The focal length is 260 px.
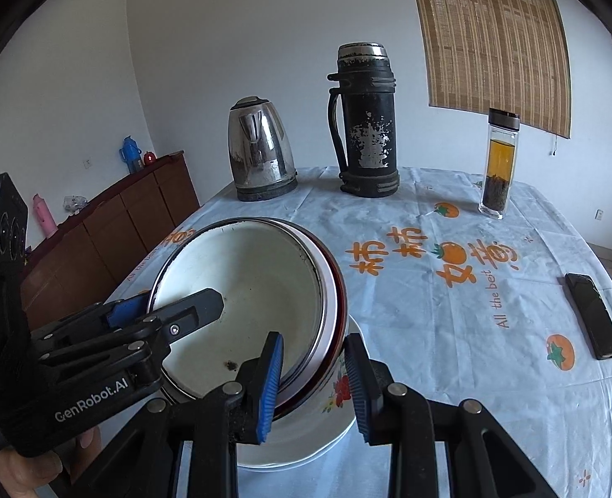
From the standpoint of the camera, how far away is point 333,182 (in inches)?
24.52

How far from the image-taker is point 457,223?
1.330ft

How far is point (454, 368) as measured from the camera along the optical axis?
0.199 meters

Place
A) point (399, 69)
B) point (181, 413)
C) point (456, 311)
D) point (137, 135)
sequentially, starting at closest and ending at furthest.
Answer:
point (181, 413) → point (456, 311) → point (399, 69) → point (137, 135)

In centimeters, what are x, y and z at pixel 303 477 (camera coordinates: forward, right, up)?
(14.2, -0.3, -17.9)

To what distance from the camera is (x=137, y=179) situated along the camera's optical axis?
174.5 cm

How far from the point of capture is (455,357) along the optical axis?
209 millimetres

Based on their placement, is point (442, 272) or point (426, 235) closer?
point (442, 272)

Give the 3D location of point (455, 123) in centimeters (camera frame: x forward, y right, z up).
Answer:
(136.2, 99.7, 87.8)

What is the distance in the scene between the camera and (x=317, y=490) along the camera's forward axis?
0.131m

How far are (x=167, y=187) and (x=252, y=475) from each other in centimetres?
240.2

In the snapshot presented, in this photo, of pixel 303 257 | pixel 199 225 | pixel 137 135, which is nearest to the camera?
pixel 303 257

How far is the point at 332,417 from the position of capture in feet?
0.513

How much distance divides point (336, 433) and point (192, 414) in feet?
0.392

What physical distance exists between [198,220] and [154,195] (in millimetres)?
1782

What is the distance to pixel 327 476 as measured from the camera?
0.461ft

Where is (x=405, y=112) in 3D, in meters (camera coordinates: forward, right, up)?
(1.464, 0.661, 0.940)

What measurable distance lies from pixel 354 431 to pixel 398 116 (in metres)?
1.801

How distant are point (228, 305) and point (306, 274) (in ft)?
0.227

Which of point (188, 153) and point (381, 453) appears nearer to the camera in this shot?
point (381, 453)

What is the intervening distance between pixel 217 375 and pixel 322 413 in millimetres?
86

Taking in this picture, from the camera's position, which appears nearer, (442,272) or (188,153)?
(442,272)

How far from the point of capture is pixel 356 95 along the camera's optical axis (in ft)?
1.363
